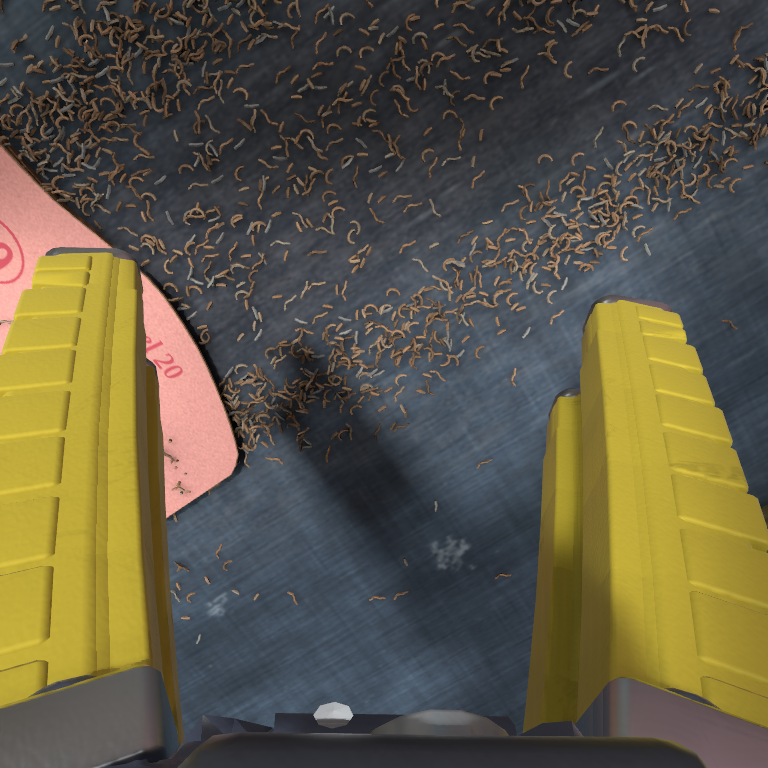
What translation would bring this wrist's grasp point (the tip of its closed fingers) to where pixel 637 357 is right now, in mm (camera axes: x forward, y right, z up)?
(-31, 57, -4)

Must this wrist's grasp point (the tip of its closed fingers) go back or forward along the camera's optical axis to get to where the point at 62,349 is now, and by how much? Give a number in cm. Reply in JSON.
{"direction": "back", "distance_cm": 5.1}

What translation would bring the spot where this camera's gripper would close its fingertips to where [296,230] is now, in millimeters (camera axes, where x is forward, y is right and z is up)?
(98, -34, 58)

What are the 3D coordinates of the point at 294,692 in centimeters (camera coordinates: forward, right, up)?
(30.6, -4.9, -17.0)

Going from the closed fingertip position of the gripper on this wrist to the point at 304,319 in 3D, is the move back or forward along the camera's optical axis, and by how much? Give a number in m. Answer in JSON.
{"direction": "forward", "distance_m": 0.108}

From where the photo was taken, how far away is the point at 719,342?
0.265 metres

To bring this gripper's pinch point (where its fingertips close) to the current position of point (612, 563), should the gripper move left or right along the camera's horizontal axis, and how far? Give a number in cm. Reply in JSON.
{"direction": "right", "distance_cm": 3.6}

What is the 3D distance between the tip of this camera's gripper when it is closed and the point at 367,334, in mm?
111

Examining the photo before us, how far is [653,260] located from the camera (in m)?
0.254

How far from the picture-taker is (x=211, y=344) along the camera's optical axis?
256mm

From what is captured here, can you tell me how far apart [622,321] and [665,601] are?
0.074 metres

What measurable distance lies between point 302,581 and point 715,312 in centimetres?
24.3

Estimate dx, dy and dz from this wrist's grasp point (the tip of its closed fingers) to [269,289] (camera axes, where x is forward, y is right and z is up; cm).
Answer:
(10.4, -4.7, 3.3)

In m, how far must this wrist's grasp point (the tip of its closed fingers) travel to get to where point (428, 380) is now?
0.121

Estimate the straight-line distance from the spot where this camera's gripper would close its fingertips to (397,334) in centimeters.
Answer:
11.3

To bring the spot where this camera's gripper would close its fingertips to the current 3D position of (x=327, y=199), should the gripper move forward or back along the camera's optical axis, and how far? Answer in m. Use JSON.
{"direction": "forward", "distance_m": 0.095}

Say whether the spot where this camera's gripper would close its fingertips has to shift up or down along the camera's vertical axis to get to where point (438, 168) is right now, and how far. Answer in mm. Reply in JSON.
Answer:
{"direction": "up", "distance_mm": 84}

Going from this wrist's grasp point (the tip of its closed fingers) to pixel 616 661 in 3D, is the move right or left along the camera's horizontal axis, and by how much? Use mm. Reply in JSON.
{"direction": "right", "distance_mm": 31}

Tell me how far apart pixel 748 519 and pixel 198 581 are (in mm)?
267

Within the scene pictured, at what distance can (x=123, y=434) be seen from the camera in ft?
0.272
